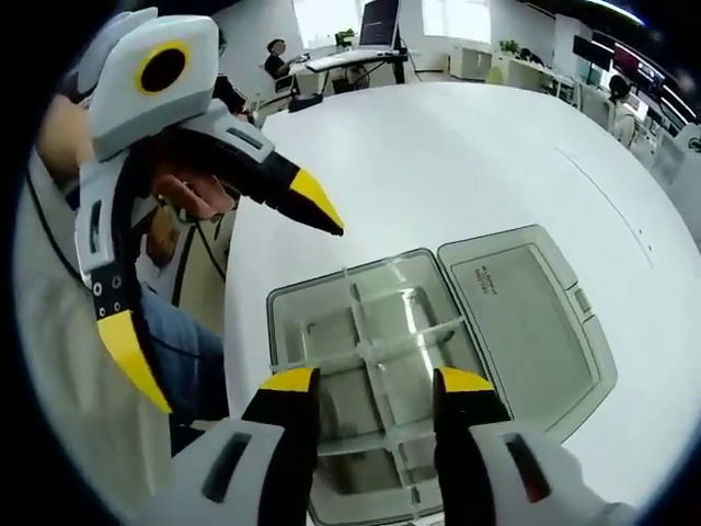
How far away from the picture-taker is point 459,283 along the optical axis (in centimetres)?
15.7

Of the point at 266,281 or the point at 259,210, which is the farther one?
the point at 259,210

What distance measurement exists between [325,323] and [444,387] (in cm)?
11.8

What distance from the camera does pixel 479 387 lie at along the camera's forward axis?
0.080 metres

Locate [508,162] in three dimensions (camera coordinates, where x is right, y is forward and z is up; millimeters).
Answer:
(211, 272, 153)

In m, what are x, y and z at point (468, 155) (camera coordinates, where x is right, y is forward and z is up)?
(0.148, 0.287, 0.162)

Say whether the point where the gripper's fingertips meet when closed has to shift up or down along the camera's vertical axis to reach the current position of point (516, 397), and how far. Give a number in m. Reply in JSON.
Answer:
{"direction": "down", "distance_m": 0.034}

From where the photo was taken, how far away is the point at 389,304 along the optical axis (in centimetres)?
18.4

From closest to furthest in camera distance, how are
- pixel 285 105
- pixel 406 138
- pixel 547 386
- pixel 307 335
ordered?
pixel 547 386
pixel 307 335
pixel 406 138
pixel 285 105

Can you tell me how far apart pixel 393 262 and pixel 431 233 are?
8.3 centimetres

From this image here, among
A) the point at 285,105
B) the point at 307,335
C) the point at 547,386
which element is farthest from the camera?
the point at 285,105

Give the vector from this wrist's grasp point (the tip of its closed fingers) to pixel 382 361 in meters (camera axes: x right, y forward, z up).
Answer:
(0.000, 0.032, -0.014)

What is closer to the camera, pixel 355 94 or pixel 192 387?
pixel 192 387

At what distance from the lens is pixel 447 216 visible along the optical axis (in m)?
0.227

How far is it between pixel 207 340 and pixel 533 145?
64.9 cm

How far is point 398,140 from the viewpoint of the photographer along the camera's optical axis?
32.6cm

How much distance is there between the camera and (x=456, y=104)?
1.363ft

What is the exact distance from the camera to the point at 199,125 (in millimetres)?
92

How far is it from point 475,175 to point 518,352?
222 mm

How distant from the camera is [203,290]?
1.150m

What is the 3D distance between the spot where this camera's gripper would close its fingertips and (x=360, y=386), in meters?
0.043

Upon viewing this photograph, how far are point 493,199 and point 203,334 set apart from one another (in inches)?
17.23

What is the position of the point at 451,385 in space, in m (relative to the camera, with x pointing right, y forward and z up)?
(0.036, 0.085, -0.051)

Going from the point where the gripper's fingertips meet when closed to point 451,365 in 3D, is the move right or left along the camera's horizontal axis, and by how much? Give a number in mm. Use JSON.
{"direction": "right", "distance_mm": 51}

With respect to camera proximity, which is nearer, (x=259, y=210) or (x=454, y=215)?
(x=454, y=215)

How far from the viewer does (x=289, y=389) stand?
0.278 feet

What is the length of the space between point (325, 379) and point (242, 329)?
9.5 cm
